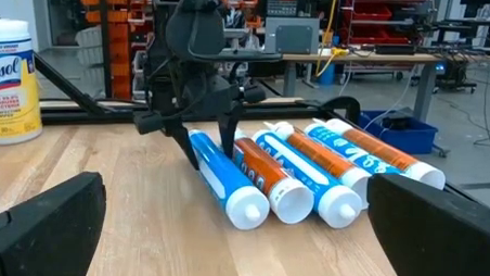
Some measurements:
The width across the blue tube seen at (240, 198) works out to 4.3 cm.
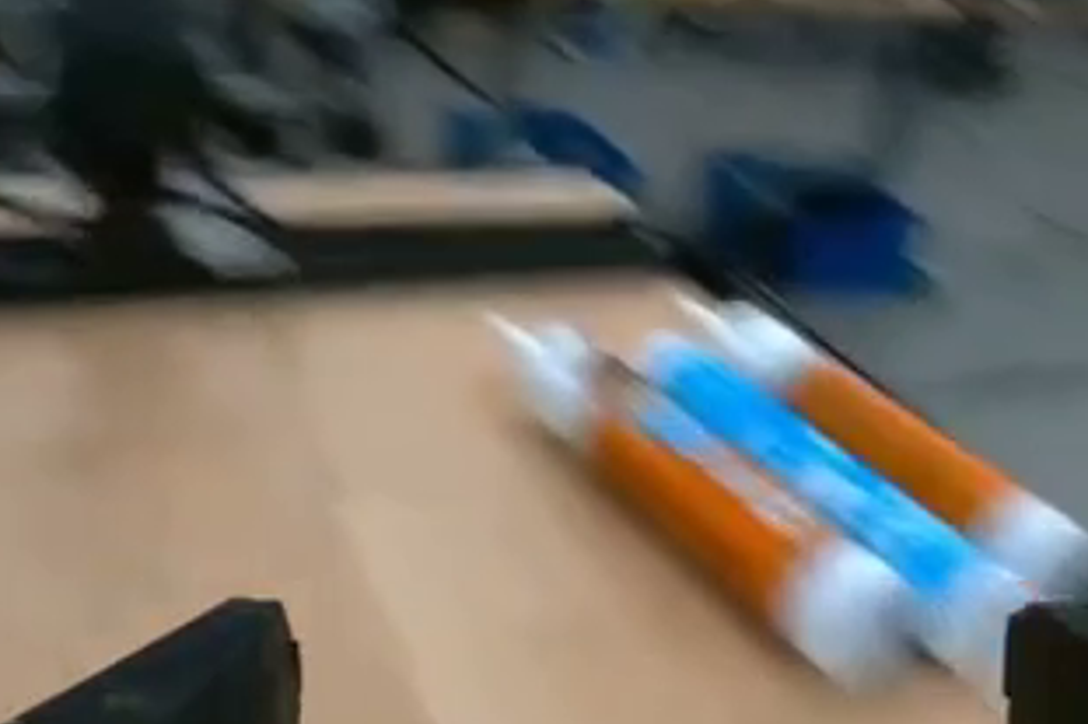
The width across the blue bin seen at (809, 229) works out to 54.0 cm.
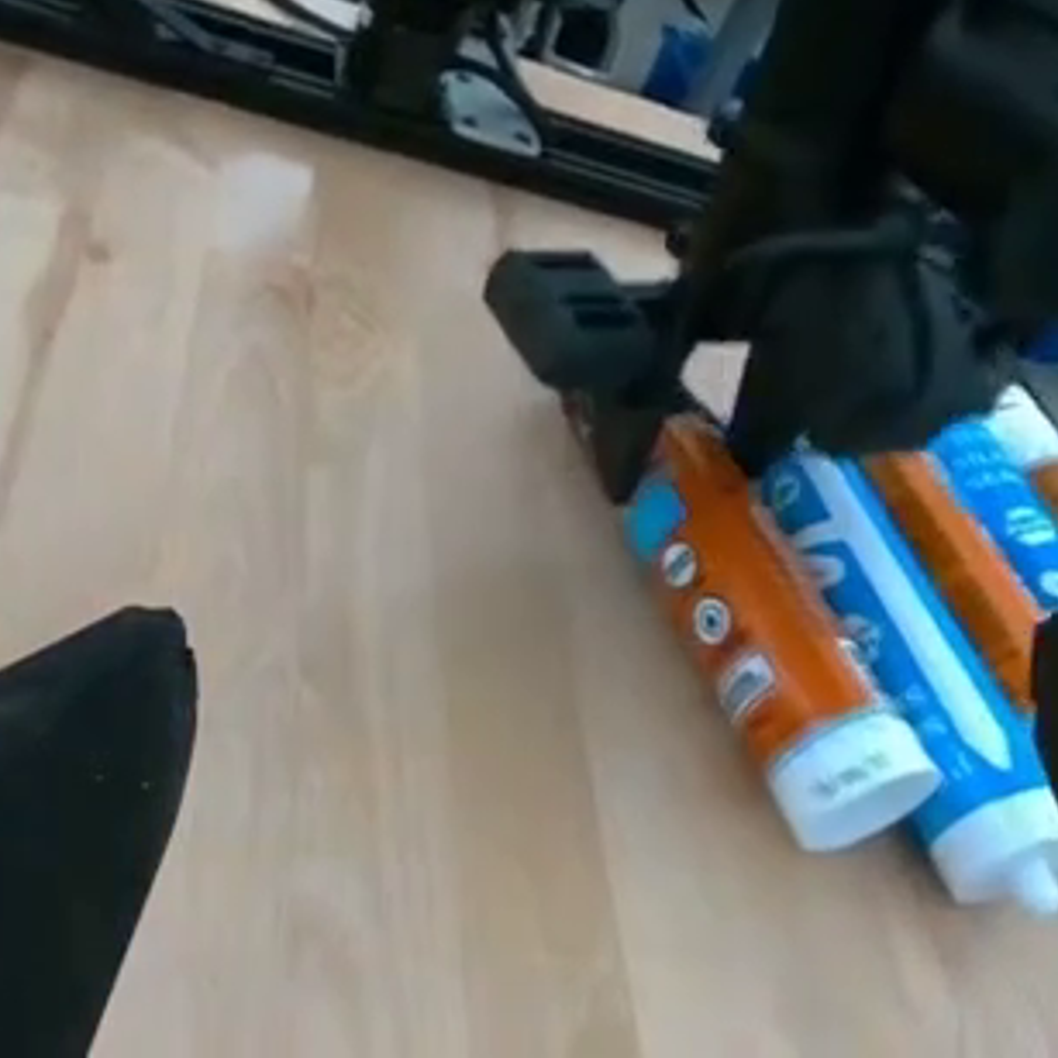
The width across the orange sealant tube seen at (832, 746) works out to 4.5 cm.
